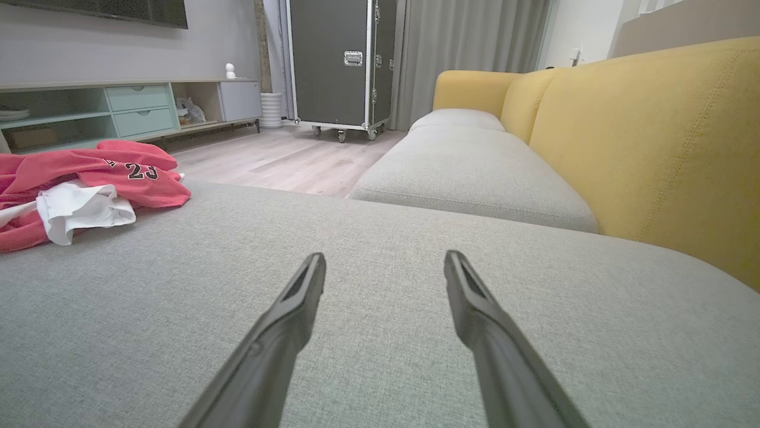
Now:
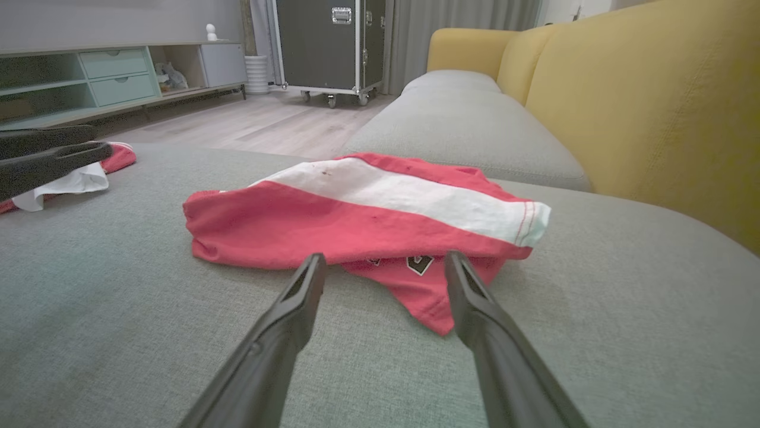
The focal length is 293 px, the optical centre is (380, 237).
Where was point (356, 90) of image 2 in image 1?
[365, 126]
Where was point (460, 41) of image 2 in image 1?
[465, 82]
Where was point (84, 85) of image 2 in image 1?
[108, 117]
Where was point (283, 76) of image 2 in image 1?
[296, 112]
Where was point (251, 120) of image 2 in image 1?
[264, 153]
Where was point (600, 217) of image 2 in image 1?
[611, 261]
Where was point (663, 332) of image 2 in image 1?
[680, 383]
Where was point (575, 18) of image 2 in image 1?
[574, 62]
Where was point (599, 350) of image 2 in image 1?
[619, 402]
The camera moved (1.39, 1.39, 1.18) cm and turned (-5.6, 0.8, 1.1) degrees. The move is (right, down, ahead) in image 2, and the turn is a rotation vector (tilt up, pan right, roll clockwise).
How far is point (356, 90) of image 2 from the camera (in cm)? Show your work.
Match in image 1: (365, 126)
Lens distortion: small
With the camera's turn undone = (365, 126) rotated by (5.6, -0.8, -1.1) degrees = (358, 92)
Disparity in x = 358 − 356 = 2 px, too small to triangulate
Estimated depth ≈ 250.6 cm
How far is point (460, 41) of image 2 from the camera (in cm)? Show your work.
Match in image 1: (465, 82)
Lens distortion: small
With the camera's turn undone = (465, 82) rotated by (5.6, -0.8, -1.1) degrees = (462, 42)
Disparity in x = 462 − 460 = 2 px, too small to triangulate
Estimated depth ≈ 239.1 cm
